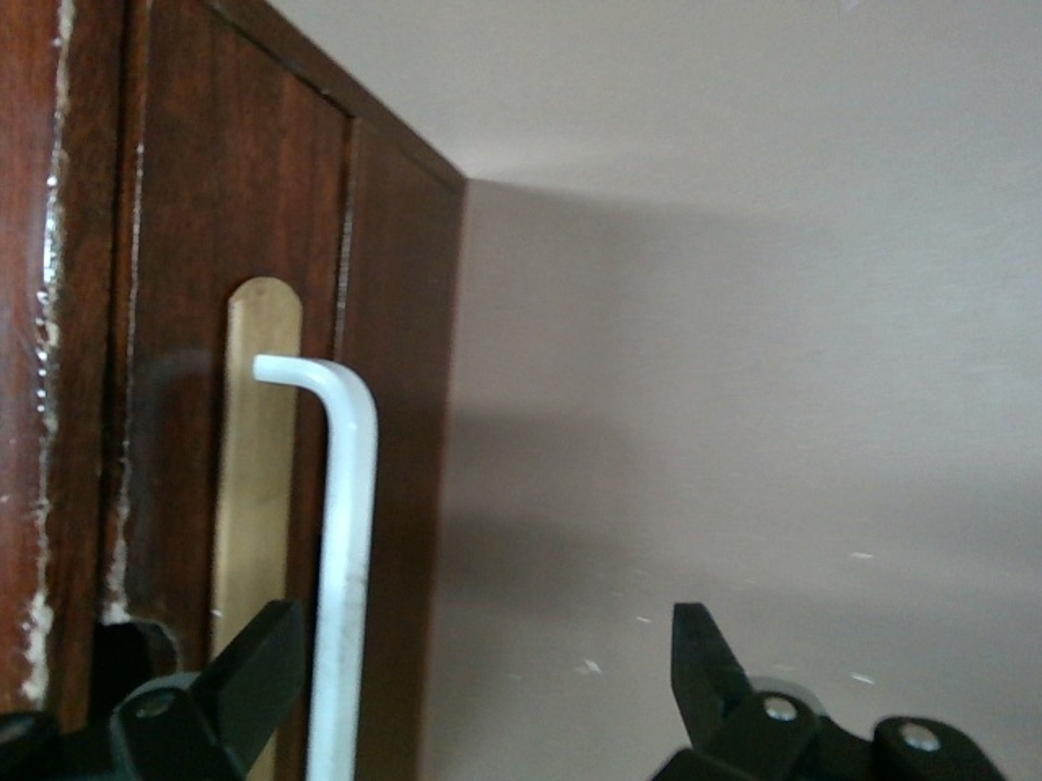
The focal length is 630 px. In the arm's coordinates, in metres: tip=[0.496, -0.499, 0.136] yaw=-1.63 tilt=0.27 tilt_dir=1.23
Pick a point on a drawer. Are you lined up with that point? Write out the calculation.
Drawer: pixel (181, 326)
Where the gripper would land: (584, 519)
Error right in the picture ≈ -0.061 m
Error up in the picture ≈ 0.080 m
Picture right, in the arm's axes = (cos(yaw), sin(yaw)) = (cos(-1.63), sin(-1.63)) = (-0.059, -0.998)
Picture up, in the arm's axes = (-sin(yaw), cos(yaw)) = (0.998, -0.059)
Move = error right × picture right + error up × picture up = -0.061 × (-0.059, -0.998) + 0.080 × (0.998, -0.059) = (0.083, 0.056) m
Target = tip + move = (0.496, -0.499) + (0.083, 0.056) = (0.579, -0.443) m
Length of the move = √(0.083² + 0.056²) = 0.100 m
Lined up (within 0.02 m)? 0.100 ≥ 0.02, so no
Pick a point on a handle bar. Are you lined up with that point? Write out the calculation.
Handle bar: pixel (345, 539)
Where the gripper would land: (584, 519)
Error right in the picture ≈ -0.035 m
Error up in the picture ≈ 0.026 m (measured parallel to the ground, though from here the point appears below the landing spot)
Picture right, in the arm's axes = (cos(yaw), sin(yaw)) = (cos(-1.63), sin(-1.63)) = (-0.059, -0.998)
Picture up, in the arm's axes = (-sin(yaw), cos(yaw)) = (0.998, -0.059)
Move = error right × picture right + error up × picture up = -0.035 × (-0.059, -0.998) + 0.026 × (0.998, -0.059) = (0.028, 0.033) m
Target = tip + move = (0.496, -0.499) + (0.028, 0.033) = (0.524, -0.466) m
Length of the move = √(0.028² + 0.033²) = 0.043 m
Lined up (within 0.02 m)? 0.043 ≥ 0.02, so no
